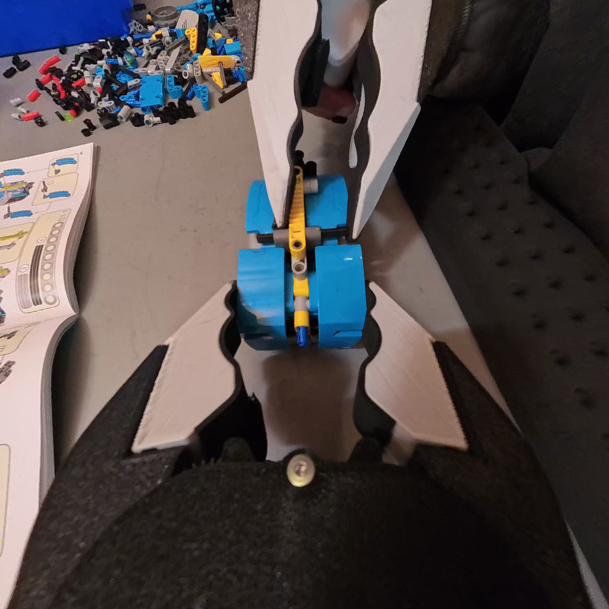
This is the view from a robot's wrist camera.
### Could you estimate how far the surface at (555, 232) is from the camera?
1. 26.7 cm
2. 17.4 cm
2

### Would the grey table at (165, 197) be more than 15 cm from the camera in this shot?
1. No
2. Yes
2

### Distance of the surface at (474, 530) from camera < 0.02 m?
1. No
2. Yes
1

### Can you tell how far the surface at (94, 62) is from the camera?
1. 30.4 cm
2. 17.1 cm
1

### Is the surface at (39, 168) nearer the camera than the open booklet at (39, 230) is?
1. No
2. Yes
1

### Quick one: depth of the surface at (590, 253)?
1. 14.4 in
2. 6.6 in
2

